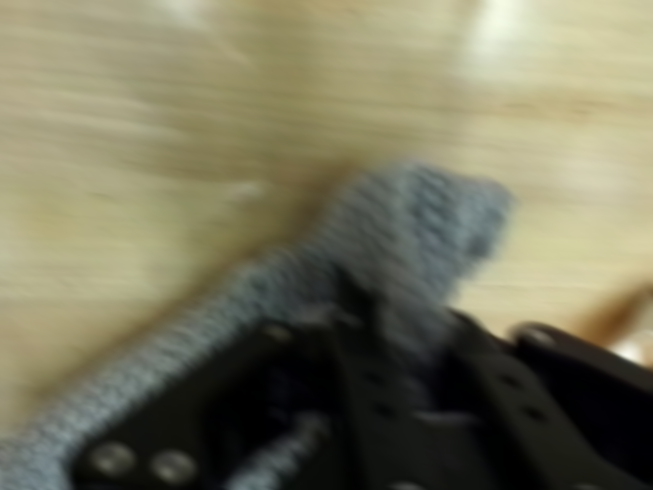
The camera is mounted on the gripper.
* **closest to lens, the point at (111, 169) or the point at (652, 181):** point at (111, 169)
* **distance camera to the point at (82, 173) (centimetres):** 15
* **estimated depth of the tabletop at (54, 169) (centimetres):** 15
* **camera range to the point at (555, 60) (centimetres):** 15
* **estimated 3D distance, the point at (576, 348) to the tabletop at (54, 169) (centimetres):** 15
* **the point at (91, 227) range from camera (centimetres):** 16
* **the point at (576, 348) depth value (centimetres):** 12
